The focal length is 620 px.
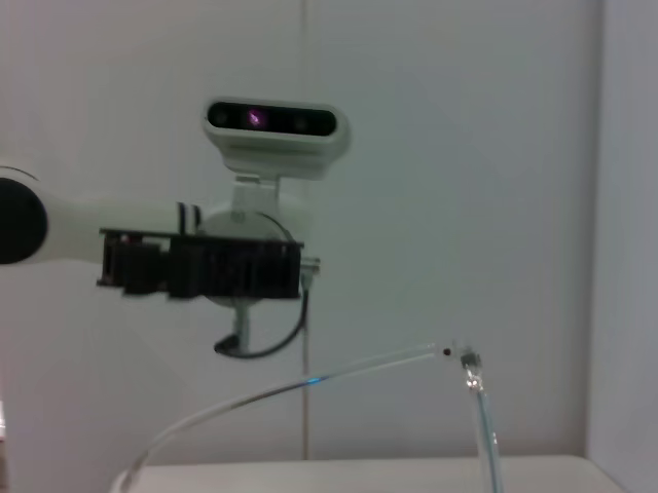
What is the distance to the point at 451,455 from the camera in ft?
2.851

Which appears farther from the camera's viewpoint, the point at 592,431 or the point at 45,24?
the point at 592,431

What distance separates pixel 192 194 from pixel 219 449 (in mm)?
340

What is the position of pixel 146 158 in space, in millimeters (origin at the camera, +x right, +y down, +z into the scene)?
(-232, -110, 766)

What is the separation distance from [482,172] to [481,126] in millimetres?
58

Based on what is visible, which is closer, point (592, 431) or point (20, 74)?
point (20, 74)

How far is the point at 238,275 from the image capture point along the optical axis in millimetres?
351

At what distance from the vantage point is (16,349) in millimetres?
788

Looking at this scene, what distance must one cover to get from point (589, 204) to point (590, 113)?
119 mm

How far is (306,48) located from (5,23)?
348 millimetres

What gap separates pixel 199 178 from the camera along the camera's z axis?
77.6cm

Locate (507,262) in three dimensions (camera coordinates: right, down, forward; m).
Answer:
(0.229, 0.019, 0.835)

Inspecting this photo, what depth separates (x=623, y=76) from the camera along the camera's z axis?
76.0cm

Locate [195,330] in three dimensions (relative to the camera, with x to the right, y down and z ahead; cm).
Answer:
(-18.1, 10.6, 80.7)

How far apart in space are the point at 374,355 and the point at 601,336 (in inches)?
11.81

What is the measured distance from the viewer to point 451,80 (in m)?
0.787

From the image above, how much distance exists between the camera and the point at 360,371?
2.745ft

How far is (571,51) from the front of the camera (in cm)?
79.7

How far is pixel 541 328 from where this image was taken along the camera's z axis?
85.5 cm

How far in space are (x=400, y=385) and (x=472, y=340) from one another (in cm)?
11.5
